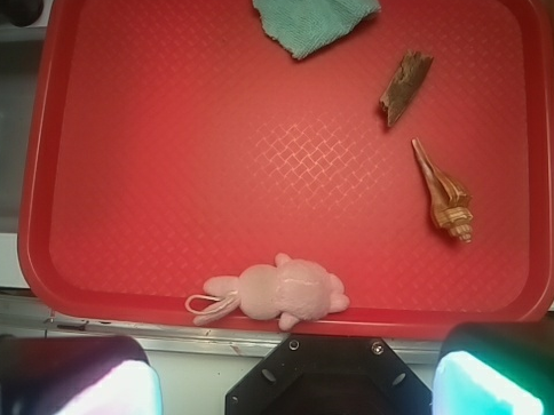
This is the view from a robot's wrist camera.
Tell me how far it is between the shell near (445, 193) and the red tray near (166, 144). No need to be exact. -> about 22 centimeters
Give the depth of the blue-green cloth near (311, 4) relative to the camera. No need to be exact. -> about 30 centimeters
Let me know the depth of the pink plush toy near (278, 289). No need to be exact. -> about 25 centimeters
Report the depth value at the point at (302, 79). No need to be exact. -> about 30 centimeters
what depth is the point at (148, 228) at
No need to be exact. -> about 30 centimeters
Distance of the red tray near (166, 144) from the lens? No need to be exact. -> about 30 centimeters
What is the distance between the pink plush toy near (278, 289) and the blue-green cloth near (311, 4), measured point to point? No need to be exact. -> about 22 centimeters
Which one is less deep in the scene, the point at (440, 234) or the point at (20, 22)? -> the point at (440, 234)
